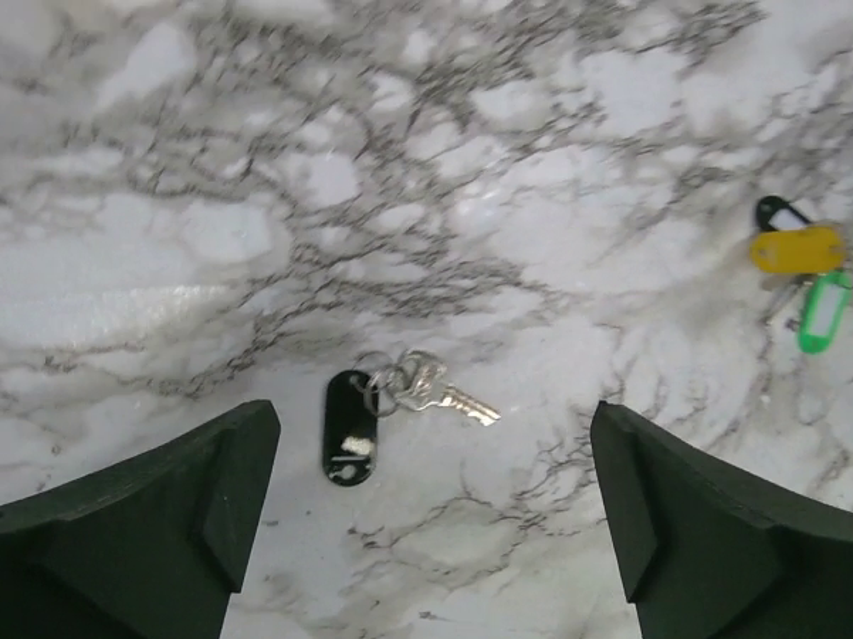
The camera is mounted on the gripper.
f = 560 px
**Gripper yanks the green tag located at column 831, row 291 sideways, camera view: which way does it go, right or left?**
left

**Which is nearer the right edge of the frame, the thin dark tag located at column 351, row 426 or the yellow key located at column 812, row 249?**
the yellow key

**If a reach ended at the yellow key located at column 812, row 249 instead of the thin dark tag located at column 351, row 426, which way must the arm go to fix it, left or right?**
left

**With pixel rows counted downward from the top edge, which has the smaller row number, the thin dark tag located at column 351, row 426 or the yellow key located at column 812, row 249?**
the yellow key

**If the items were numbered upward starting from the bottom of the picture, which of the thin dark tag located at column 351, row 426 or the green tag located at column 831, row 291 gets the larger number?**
the green tag

